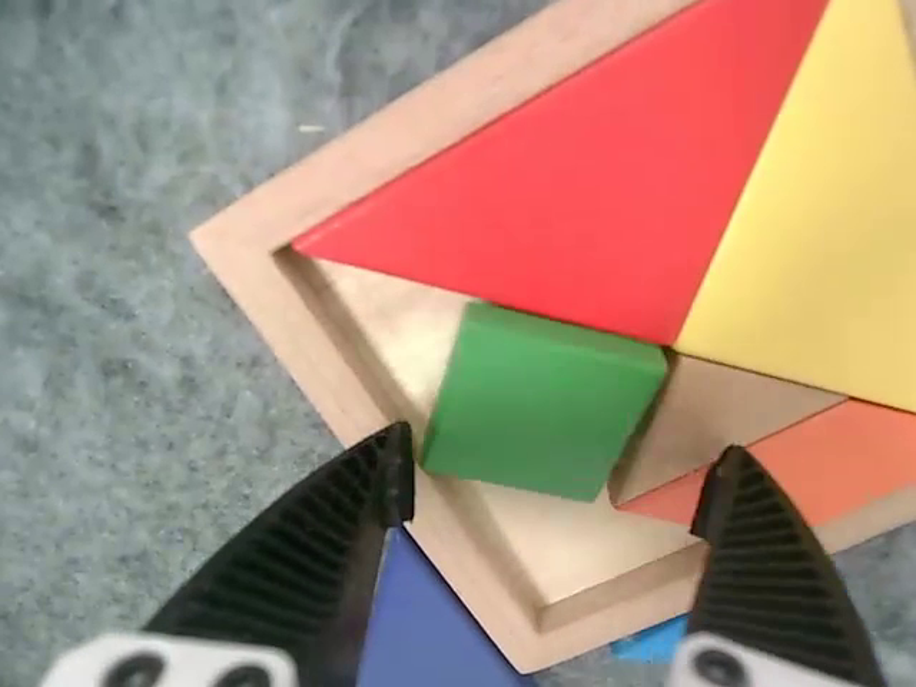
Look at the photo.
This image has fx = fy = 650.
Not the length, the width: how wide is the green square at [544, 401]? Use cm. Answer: 4 centimeters
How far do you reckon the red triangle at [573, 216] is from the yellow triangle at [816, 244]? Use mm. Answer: 43 millimeters
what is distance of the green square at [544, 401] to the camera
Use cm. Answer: 12 centimeters
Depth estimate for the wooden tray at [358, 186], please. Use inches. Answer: 4 inches
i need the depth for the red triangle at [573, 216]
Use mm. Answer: 111 millimeters
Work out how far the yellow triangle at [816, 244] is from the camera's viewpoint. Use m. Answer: 0.11 meters
